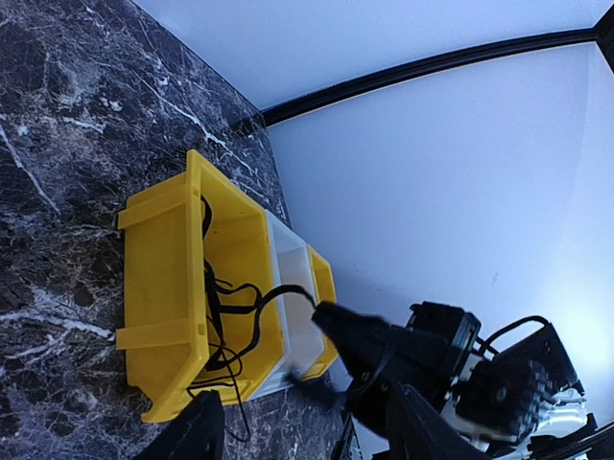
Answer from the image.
Give me the range from the camera to the yellow bin seen at 158,278.
A. 20.2 cm
B. 12.1 cm
C. 33.7 cm
D. 56.3 cm
A.
I'd like the distance from the camera to the surface at 294,307.
A. 35.4 cm
B. 123.3 cm
C. 53.7 cm
D. 81.4 cm
A.
Estimate the distance from the camera to the surface at 371,204.
A. 42.1 cm
B. 70.3 cm
B.
What depth would a depth sensor at the camera report for the surface at 398,137?
A. 41.3 cm
B. 69.4 cm
B.
Which is the more faraway one, the surface at 210,154 or the surface at 13,259?
A. the surface at 210,154
B. the surface at 13,259
A.
Based on this photo, what's the distance between the yellow bin seen at 158,278 and the surface at 294,307?
A. 18.3 cm
B. 8.8 cm
C. 12.7 cm
D. 6.1 cm
A.
Tell me how far into the scene the surface at 177,380 sits, measured from the camera.
A. 16.5 cm
B. 11.7 cm
A.
Looking at this photo, what's the depth of the surface at 283,431?
A. 37.5 cm
B. 8.7 cm
C. 18.1 cm
A.
